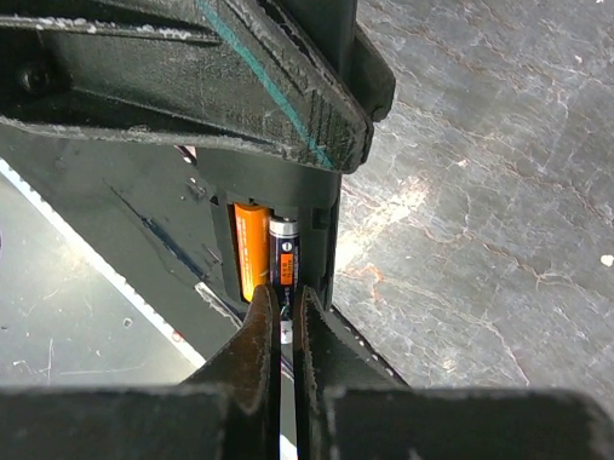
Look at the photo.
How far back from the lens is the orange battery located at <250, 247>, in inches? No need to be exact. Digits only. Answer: 5
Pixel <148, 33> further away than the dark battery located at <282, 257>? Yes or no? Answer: no
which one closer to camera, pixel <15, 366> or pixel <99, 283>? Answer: pixel <99, 283>
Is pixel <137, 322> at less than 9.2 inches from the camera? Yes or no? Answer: no
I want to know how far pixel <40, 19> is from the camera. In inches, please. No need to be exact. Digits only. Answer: 3
